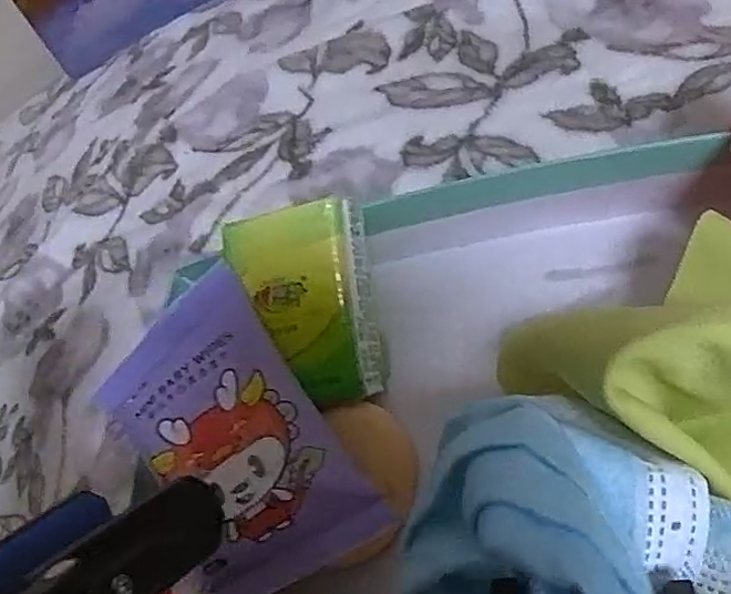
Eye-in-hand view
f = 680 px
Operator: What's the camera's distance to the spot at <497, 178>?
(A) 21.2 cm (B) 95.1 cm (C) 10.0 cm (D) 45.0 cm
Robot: (A) 21.2 cm
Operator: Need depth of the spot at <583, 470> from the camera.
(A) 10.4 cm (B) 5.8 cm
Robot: (A) 10.4 cm
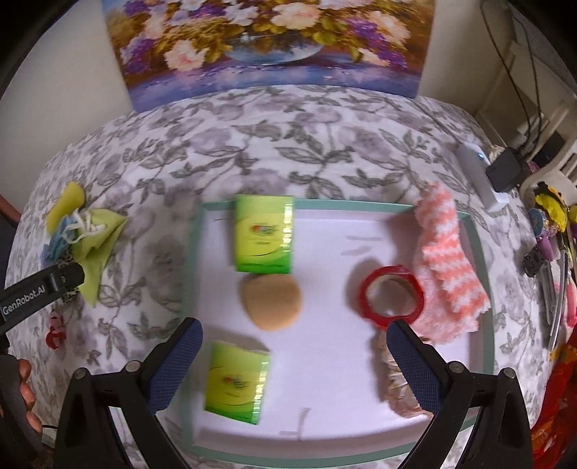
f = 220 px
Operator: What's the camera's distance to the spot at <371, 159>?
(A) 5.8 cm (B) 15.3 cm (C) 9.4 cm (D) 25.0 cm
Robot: (D) 25.0 cm
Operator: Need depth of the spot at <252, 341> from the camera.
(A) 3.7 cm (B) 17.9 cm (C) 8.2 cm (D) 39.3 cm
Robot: (B) 17.9 cm
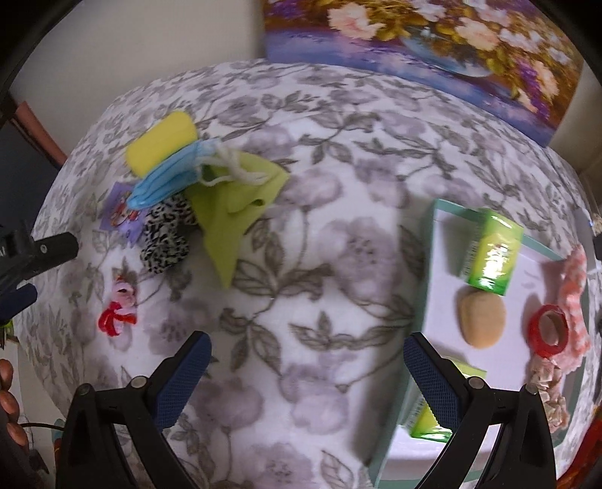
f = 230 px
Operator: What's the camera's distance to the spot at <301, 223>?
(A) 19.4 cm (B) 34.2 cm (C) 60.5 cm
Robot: (A) 19.4 cm
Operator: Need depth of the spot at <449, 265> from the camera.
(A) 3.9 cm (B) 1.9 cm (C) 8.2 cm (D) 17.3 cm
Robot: (D) 17.3 cm
